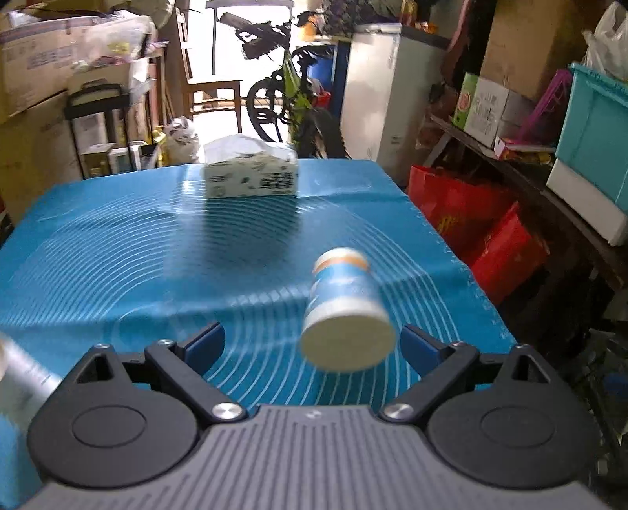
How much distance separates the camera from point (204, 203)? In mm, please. 381 mm
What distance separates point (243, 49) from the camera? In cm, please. 110.5 cm
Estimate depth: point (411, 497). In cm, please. 3.4 cm
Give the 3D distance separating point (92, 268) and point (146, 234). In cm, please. 8.3 cm
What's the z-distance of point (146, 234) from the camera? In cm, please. 32.0 cm
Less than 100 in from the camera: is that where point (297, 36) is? yes
